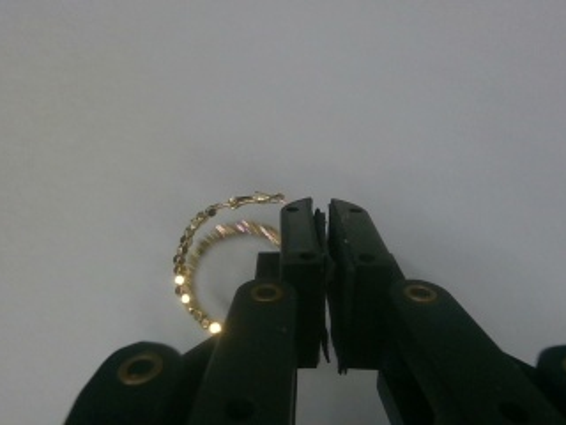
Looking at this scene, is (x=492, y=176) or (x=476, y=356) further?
(x=492, y=176)

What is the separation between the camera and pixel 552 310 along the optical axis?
135 mm

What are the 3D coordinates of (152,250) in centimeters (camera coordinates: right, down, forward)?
(-5.1, 1.5, 15.0)

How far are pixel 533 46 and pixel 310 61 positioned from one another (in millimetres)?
119

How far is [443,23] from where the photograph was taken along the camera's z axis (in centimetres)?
21.4

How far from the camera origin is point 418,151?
0.171m

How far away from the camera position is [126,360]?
5.6 centimetres

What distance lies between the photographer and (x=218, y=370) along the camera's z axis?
5.1 cm

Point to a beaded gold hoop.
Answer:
[190,257]

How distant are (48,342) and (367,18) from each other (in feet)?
0.722

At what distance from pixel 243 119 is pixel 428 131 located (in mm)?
86

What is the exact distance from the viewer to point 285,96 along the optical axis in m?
0.189

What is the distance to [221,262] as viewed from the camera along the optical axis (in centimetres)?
14.7

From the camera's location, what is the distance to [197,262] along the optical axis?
0.147 meters

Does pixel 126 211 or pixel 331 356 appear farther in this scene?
pixel 126 211

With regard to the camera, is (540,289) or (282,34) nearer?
(540,289)

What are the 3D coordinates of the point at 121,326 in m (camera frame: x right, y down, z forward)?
(-0.057, 0.040, 0.136)

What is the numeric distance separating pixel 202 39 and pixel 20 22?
11.2 centimetres
